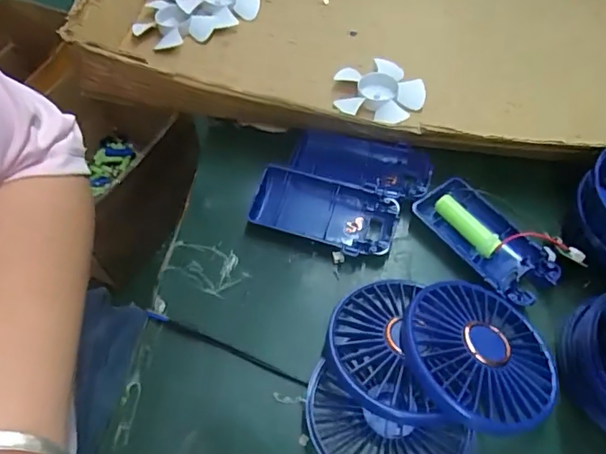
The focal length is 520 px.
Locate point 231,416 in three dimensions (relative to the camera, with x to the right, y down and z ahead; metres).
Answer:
(-0.038, 0.101, 0.284)

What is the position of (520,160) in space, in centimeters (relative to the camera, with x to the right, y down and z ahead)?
(16.1, -4.9, 37.5)

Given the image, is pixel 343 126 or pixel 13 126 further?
pixel 343 126

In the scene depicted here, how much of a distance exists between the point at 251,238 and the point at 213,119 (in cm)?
11.4

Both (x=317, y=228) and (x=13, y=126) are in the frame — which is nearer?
(x=13, y=126)

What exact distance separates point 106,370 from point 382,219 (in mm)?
232

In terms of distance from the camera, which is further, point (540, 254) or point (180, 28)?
point (180, 28)

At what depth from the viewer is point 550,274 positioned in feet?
1.02

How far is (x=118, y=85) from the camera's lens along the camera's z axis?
39.4 cm

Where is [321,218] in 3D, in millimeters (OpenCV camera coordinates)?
(13, -6, 350)

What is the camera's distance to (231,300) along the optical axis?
0.33 meters

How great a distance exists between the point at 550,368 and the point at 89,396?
31.0 centimetres

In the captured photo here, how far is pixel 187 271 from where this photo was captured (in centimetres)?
33.3

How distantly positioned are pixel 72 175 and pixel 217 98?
0.367ft

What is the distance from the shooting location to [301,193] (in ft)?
1.16

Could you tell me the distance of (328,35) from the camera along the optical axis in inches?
17.77

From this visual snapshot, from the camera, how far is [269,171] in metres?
0.35

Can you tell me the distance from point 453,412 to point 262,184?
0.18 metres

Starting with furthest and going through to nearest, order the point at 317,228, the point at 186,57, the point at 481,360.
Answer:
the point at 186,57 > the point at 317,228 > the point at 481,360

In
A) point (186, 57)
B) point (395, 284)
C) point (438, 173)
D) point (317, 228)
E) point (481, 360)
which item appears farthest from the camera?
point (186, 57)

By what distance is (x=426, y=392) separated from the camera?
0.26m

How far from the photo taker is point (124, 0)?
0.46 metres

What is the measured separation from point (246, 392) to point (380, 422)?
7.5 cm
